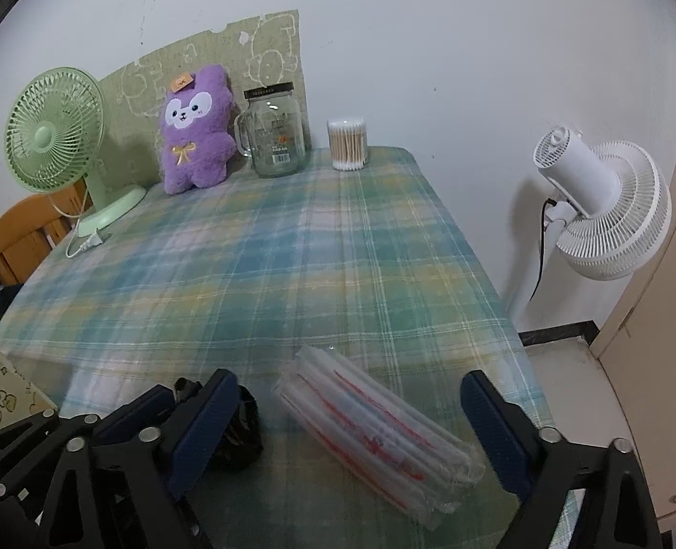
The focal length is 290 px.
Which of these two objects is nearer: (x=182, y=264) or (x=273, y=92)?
(x=182, y=264)

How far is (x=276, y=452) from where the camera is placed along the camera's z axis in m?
0.124

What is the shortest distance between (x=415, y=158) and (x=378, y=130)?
8.9 centimetres

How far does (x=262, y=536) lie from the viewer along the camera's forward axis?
0.090 meters

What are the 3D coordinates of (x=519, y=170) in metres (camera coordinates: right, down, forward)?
(0.379, -0.226, 0.507)

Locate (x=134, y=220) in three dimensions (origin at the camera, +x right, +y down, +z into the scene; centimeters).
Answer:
(-32.6, -9.1, 38.5)

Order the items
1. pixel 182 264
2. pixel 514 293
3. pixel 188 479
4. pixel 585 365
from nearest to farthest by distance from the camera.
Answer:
pixel 188 479, pixel 182 264, pixel 514 293, pixel 585 365

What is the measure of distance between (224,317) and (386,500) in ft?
0.525

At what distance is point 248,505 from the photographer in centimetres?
10.2

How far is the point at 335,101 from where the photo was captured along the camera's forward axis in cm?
44.7

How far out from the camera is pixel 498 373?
5.69 inches

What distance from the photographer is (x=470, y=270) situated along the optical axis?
21.6 centimetres

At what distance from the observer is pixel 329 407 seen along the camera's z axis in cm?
12.5

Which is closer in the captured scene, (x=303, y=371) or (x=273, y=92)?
(x=303, y=371)

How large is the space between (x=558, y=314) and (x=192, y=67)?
1.243 meters

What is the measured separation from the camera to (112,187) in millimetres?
511

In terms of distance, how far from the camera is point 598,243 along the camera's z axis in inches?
13.27

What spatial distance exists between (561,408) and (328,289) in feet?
3.389

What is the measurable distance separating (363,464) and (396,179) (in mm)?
338

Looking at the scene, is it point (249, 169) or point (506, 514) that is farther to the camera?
point (249, 169)

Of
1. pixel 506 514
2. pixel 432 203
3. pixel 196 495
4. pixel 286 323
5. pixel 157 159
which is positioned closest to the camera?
pixel 506 514

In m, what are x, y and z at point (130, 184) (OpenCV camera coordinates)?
(-0.465, -0.208, 0.514)

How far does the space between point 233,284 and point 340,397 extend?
0.143 metres
